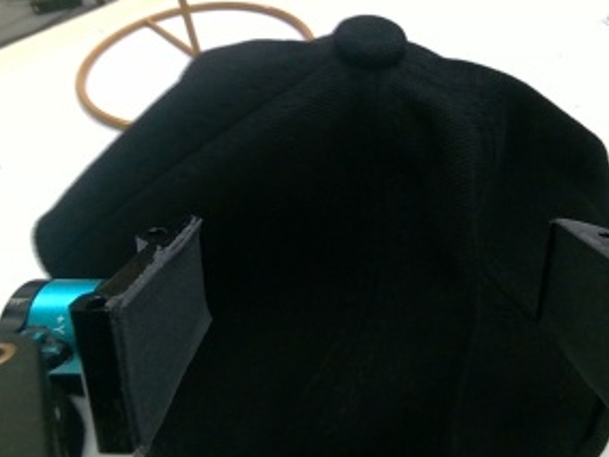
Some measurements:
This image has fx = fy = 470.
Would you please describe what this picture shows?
A black cap with a button on top lies on a white surface between two dark gripper jaws, with a thin orange-brown ring behind it and a teal cylindrical part at the left.
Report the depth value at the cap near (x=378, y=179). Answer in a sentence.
The camera is 4.1 inches from the cap near (x=378, y=179).
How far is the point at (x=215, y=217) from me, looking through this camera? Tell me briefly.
4.0 inches or so.
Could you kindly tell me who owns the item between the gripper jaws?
I'm sorry, but the photo can't tell me who owns it.
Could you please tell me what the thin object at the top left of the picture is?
It is a thin, orange-brown ring with bars running inside it.
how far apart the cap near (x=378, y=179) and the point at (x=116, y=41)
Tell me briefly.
Just about 12.2 inches.
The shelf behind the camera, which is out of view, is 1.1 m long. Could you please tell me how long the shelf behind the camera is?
It is 1.1 m long.
